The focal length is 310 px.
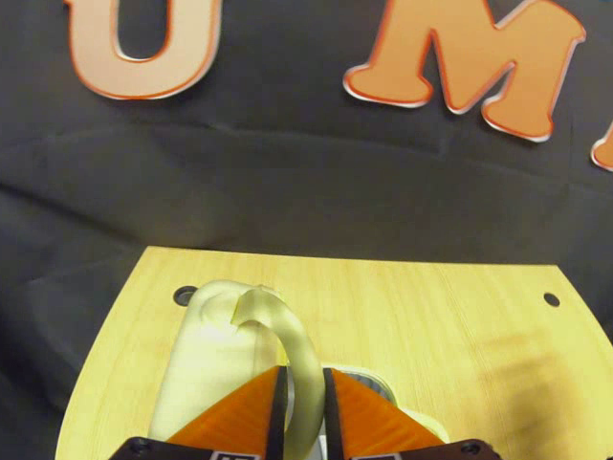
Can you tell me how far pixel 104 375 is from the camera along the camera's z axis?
37.6 centimetres

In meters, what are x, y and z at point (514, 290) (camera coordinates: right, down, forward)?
(0.506, 0.160, 0.604)

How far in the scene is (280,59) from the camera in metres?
0.343

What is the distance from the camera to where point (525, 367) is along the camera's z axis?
41.7 cm

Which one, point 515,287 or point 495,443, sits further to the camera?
point 515,287

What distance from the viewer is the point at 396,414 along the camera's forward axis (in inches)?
3.70

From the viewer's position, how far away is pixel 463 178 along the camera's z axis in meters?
0.490

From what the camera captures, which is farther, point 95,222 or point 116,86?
point 95,222

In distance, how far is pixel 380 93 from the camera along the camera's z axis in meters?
0.379

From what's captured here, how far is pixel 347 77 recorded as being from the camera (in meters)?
0.363

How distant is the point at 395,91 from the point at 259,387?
420 millimetres

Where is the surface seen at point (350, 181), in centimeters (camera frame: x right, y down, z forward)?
(7.4, -9.4, 50.6)

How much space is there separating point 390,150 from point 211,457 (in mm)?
478

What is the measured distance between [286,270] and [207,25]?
1.769ft

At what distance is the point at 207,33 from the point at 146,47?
0.294 ft

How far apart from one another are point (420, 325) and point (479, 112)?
0.439 metres

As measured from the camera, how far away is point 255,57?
0.339 meters

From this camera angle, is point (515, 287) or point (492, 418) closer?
point (492, 418)

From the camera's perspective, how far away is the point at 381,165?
47.9cm

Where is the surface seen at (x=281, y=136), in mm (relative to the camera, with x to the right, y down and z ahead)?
(-37, -159, 435)

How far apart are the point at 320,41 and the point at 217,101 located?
17.0cm
